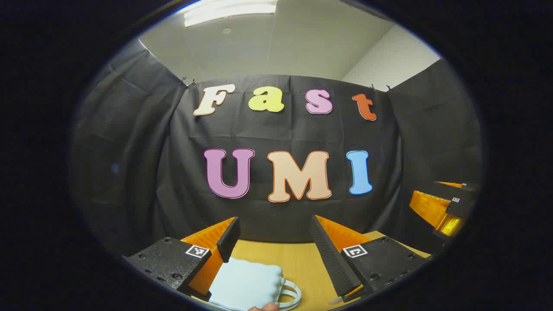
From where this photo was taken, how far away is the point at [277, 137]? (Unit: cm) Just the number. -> 72.8
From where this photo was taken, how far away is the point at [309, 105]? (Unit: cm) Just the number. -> 77.2
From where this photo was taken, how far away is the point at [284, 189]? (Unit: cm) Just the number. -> 67.8
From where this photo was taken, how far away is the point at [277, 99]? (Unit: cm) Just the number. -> 78.4
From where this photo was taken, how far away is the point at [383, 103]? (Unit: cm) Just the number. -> 76.3
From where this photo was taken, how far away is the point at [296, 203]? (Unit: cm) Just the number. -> 67.0
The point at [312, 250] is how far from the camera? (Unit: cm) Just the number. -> 54.0
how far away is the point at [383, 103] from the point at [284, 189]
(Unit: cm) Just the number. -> 106.1
